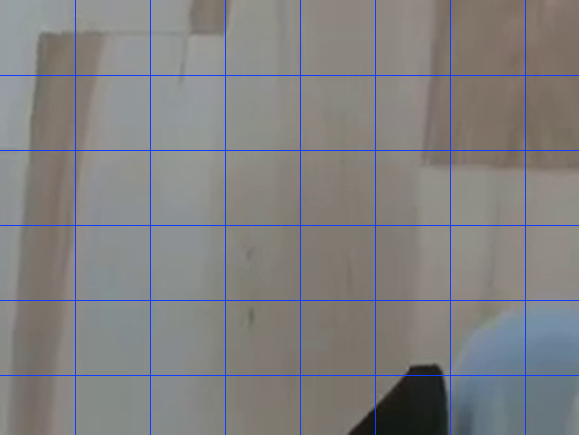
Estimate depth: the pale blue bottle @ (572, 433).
0.10 meters
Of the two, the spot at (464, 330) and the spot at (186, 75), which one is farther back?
The spot at (186, 75)
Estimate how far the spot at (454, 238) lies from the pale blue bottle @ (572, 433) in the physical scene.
0.07 meters
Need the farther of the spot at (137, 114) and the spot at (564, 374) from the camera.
The spot at (137, 114)
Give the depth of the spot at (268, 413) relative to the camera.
0.17 meters
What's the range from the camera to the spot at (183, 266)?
0.18 meters
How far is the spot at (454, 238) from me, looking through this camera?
0.16 meters
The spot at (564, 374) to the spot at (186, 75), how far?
0.11 meters
